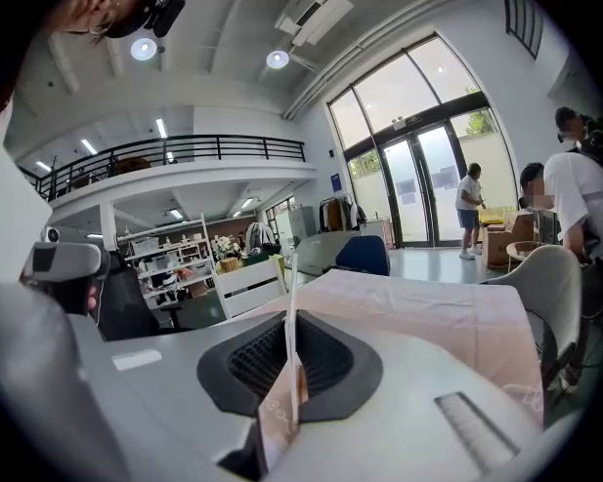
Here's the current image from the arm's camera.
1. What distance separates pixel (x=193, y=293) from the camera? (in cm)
296.0 cm
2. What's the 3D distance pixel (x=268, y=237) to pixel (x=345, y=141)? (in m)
3.680 m
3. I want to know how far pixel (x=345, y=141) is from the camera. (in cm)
357.4 cm
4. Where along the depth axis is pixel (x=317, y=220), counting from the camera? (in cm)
480.3 cm
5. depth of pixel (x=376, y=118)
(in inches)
105.6 in
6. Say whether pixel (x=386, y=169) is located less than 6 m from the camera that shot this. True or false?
true
